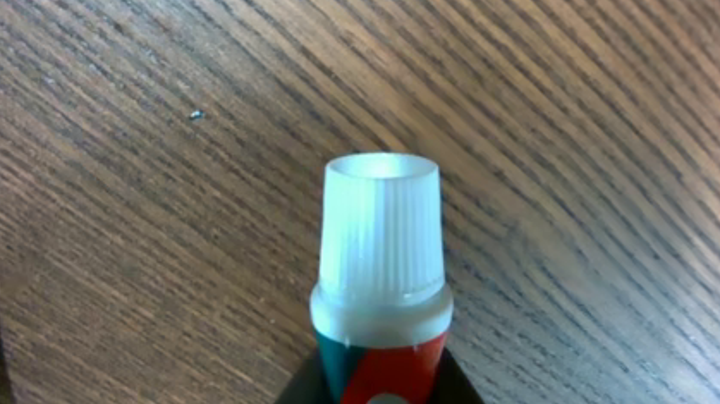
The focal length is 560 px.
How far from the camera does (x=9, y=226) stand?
9.2 centimetres

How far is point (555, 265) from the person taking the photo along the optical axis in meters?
0.096

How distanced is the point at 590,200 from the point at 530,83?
23 millimetres

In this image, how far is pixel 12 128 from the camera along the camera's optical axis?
8.7 cm

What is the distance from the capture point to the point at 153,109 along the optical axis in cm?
8.7

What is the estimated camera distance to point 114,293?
96 mm

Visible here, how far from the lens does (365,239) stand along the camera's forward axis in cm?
7.5

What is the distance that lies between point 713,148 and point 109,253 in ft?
0.335

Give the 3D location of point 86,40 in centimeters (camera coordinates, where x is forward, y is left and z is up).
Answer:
(8.4, 4.1, 2.4)

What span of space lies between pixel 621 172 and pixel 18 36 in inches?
3.82

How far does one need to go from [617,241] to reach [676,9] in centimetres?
3.9

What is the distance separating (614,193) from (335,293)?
0.167 ft

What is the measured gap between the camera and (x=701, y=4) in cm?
8.4

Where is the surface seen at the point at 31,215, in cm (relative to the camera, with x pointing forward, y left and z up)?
(9.1, 5.2, -0.2)

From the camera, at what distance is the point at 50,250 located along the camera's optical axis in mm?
93

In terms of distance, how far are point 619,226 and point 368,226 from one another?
48 millimetres

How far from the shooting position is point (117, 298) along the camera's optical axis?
9.6cm

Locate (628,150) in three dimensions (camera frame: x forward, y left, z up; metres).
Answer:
(0.090, -0.045, 0.009)
